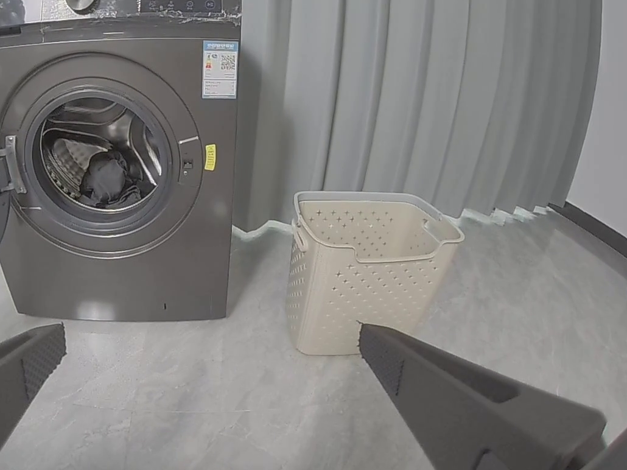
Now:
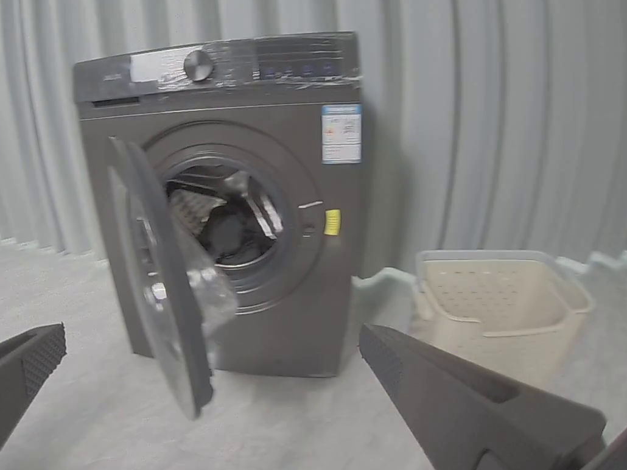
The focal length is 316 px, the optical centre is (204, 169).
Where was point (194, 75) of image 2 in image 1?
[76, 4]
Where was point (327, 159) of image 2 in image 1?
[206, 94]
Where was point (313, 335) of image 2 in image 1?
[198, 276]
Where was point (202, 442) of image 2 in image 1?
[96, 395]
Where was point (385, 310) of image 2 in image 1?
[268, 255]
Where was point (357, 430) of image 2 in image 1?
[250, 367]
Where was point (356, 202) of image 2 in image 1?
[233, 140]
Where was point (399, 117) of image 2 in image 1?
[281, 76]
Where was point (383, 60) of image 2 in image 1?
[269, 20]
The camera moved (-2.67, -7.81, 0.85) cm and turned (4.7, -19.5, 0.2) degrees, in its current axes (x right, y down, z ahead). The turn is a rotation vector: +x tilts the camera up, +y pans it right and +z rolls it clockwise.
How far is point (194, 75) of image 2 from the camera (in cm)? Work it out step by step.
Match in image 1: (76, 4)
Lens distortion: too large to triangulate
Estimated depth ≈ 57.4 cm
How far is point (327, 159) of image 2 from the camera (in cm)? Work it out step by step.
Match in image 1: (206, 94)
Lens distortion: small
Corrected for the turn = (206, 94) rotated by (-4.7, 19.5, -0.2) degrees = (317, 117)
Parallax in y = 117 - 159 = -42 px
Pixels from centre = 117 - 169 = -52 px
Depth = (focal length × move down - pixels from centre × move ahead) / parallax = (316 × (-7.81) - (-52) × 0.85) / (-42) = (-2467.96 - (-44.2)) / (-42) = -2423.76 / (-42) = 57.7 cm
